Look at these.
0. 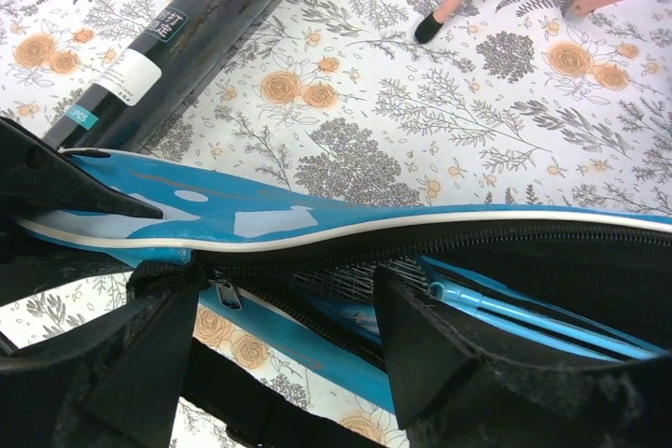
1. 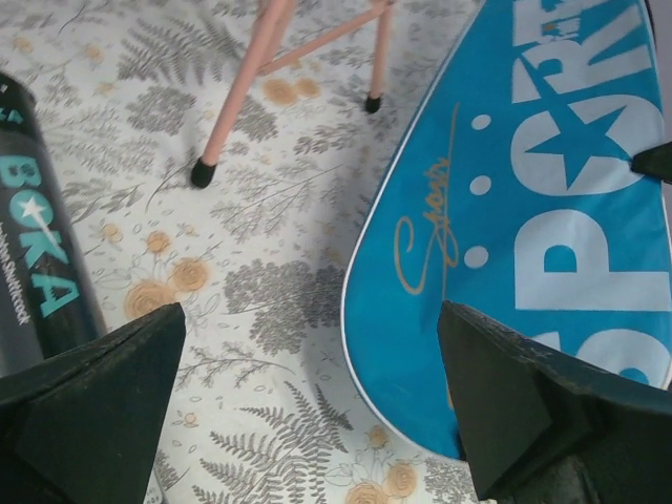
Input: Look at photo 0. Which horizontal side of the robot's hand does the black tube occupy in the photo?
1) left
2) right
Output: 1)
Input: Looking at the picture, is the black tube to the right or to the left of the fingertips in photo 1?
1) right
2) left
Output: 2)
